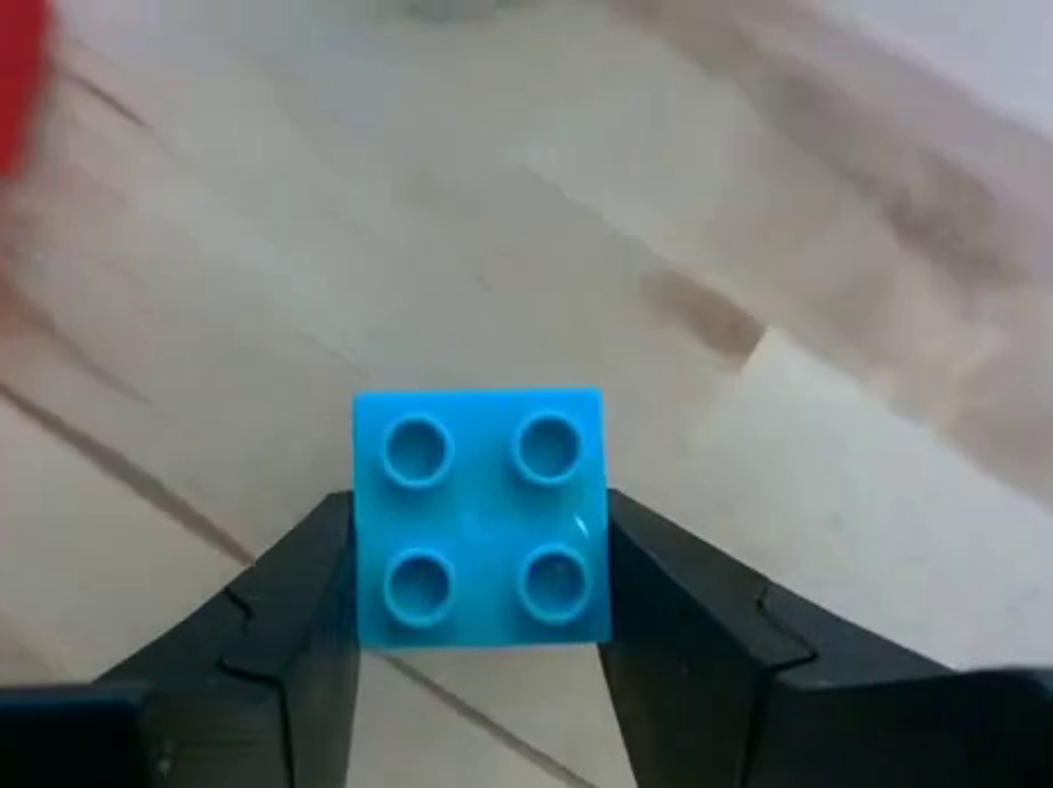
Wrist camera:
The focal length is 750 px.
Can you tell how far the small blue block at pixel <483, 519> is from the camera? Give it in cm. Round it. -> ~9 cm
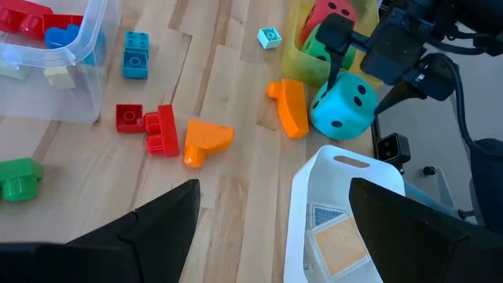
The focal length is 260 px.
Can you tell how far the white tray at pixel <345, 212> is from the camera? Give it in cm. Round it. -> ~36 cm
